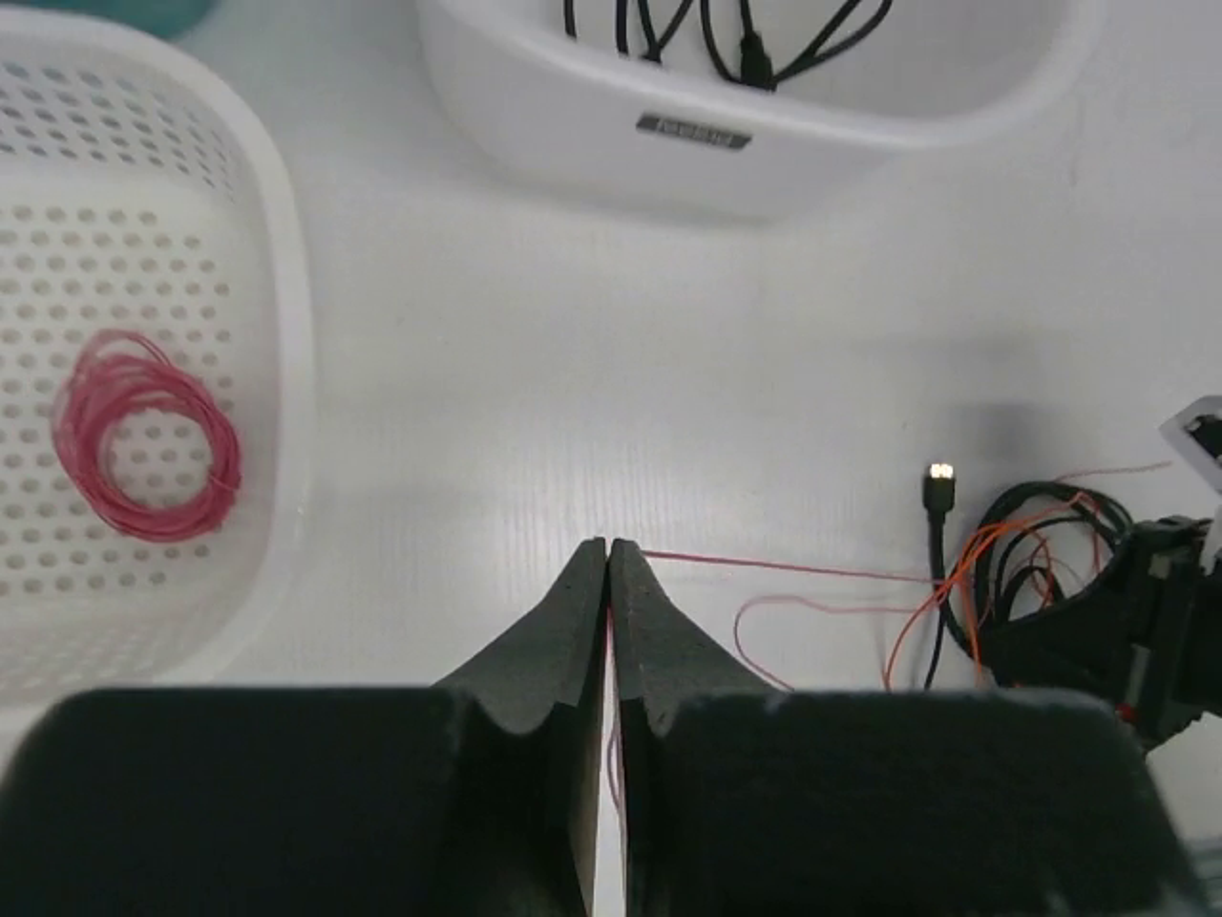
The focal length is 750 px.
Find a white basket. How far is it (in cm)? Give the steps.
Position in the image: (951, 71)
Edges: (447, 108), (1043, 108)
Span in pixels = 1043 - 447 = 596 px
Physical span: about 25.0 cm
Depth = focal length * physical span / span in pixels = 750 * 25.0 / 596 = 31.5 cm
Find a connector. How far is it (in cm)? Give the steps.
Position in the image: (940, 478)
Edges: (939, 463), (939, 518)
Span in pixels = 518 - 463 = 55 px
Physical span: about 3.1 cm
Depth = focal length * physical span / span in pixels = 750 * 3.1 / 55 = 42.3 cm
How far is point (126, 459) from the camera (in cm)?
32.9
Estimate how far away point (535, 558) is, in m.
0.37
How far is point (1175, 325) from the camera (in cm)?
47.0
